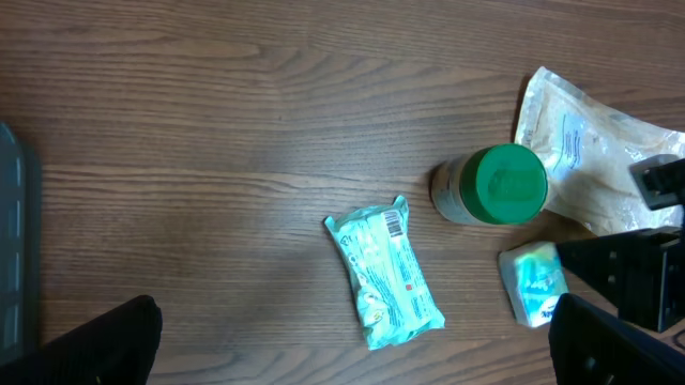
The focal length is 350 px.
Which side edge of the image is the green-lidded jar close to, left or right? right
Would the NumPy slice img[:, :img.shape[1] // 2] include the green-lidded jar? no
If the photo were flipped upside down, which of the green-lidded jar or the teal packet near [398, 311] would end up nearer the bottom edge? the green-lidded jar
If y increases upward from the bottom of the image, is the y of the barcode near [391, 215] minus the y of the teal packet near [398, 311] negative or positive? positive
